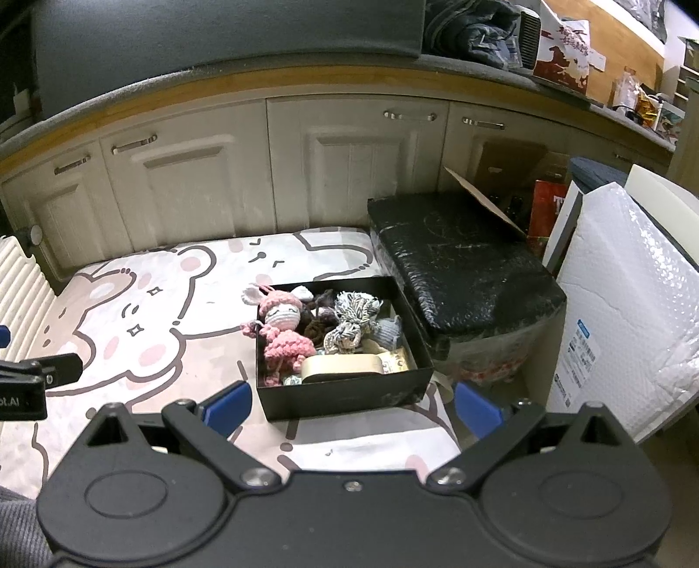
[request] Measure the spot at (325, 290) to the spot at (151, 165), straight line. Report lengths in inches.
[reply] It's about 17.2 in.
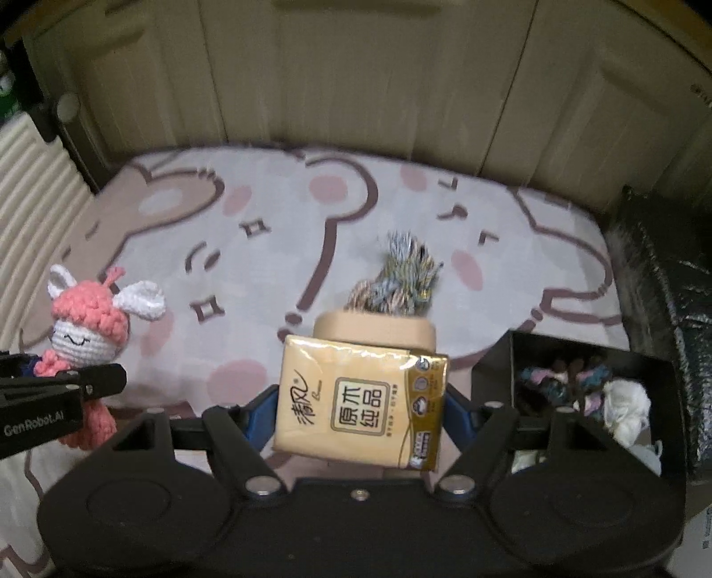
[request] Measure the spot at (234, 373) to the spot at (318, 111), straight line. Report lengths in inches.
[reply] It's about 12.2 in.
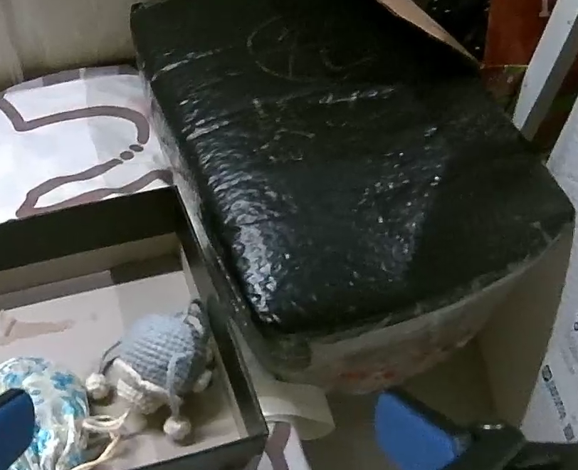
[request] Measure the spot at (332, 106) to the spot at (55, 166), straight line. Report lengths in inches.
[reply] It's about 9.4 in.
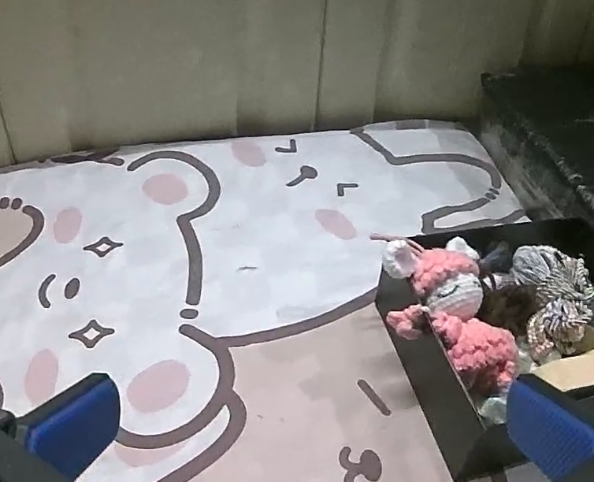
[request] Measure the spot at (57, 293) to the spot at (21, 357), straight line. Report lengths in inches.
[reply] It's about 2.8 in.
